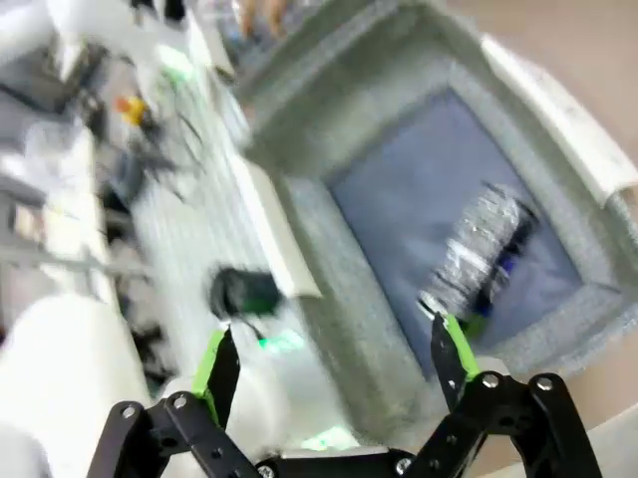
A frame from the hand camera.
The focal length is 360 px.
(1) Let me check the distance from the spot at [59, 249] to the spot at [495, 198].
(a) 193.1 cm
(b) 113.9 cm
(c) 67.2 cm
Solution: (b)
(2) What's the straight distance from the spot at [408, 249] over to the spot at [373, 341]?
(a) 18.4 cm
(b) 8.8 cm
(c) 12.8 cm
Solution: (b)
(3) dist the spot at [75, 239] to the spot at [59, 461]?
(a) 82.1 cm
(b) 17.4 cm
(c) 37.8 cm
Solution: (a)
(4) Work out which of the spot at [431, 394] and the spot at [59, 461] is closer to the camera.
(a) the spot at [431, 394]
(b) the spot at [59, 461]
Solution: (b)
(5) Need depth of the spot at [408, 249] from the camera.
(a) 32.5 cm
(b) 54.5 cm
Solution: (a)
(6) Is the separation between the spot at [373, 341] and the camera under 60 cm?
(a) No
(b) Yes
Solution: (b)
(7) In this picture, how far from the camera is the spot at [59, 249]?
(a) 240.5 cm
(b) 91.4 cm
(c) 148.3 cm
(d) 390.0 cm
Solution: (b)
